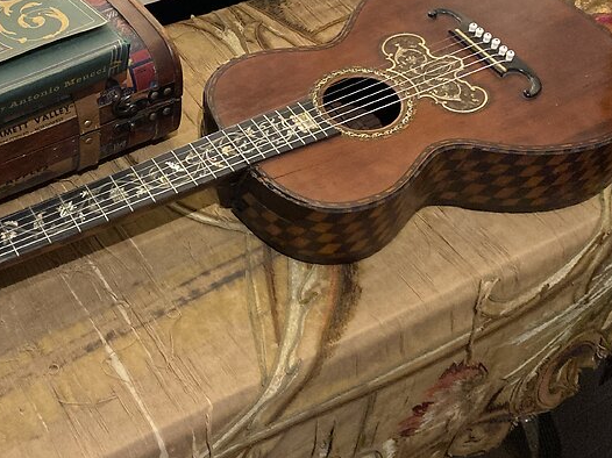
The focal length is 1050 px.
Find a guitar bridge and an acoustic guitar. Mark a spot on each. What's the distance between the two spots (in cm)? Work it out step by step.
Guitar bridge: pixel (491, 49), depth ≈ 117.7 cm
Acoustic guitar: pixel (313, 149), depth ≈ 106.1 cm
Gap in the image plane ≈ 24.0 cm
Depth gap = 117.7 - 106.1 = 11.6 cm
Total distance = √(gap in the image plane² + depth gap²) = √(24.0² + 11.6²) = 26.7 cm
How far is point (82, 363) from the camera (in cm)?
100.0
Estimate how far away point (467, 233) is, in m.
1.12
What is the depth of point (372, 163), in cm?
105.0
